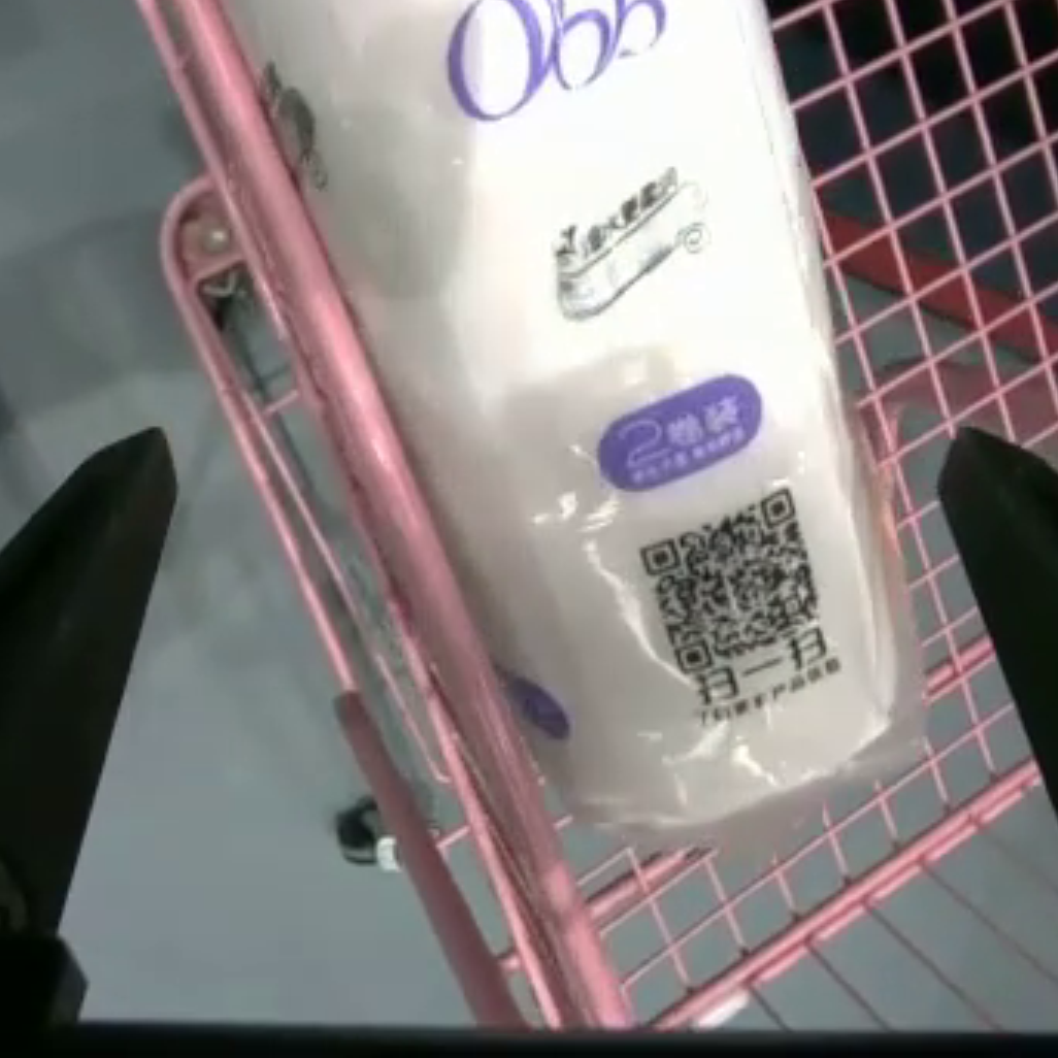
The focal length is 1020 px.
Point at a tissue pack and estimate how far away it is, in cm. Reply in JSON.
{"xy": [632, 348], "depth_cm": 14.6}
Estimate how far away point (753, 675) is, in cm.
16.6
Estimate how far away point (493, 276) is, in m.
0.142
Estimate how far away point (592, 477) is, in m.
0.152
